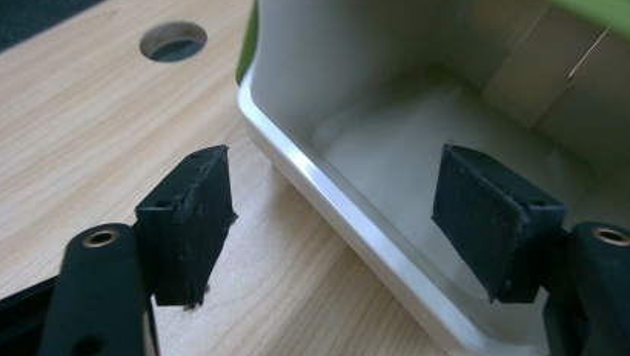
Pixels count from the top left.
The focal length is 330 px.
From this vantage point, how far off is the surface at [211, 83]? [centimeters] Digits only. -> 23.0
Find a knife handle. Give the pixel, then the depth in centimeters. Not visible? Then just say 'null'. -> null
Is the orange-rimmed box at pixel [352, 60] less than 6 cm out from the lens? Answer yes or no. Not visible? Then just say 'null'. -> null
